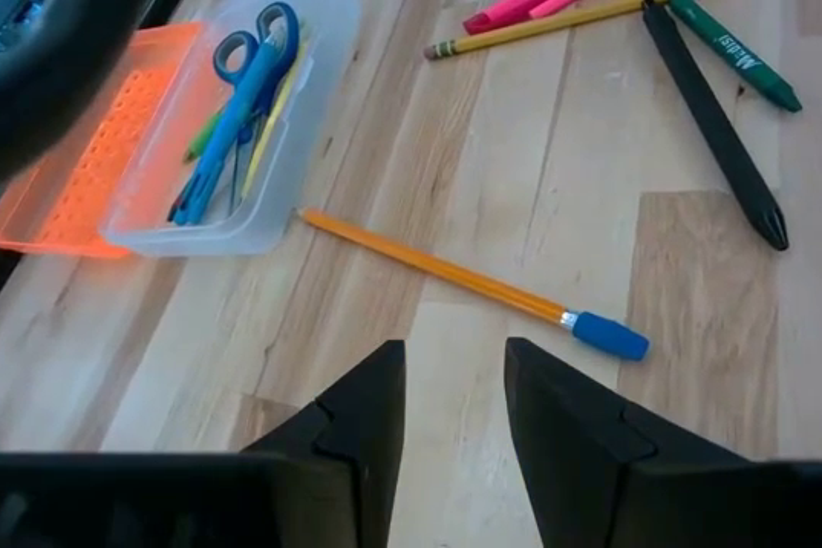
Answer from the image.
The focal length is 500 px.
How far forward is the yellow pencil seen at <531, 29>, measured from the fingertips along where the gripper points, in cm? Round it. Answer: 20 cm
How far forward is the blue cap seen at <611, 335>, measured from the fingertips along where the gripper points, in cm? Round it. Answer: 6 cm
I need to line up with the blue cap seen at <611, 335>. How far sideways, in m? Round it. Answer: right: 0.06 m
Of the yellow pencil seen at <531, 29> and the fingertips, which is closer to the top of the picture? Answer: the yellow pencil seen at <531, 29>
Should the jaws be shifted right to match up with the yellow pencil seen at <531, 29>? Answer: yes
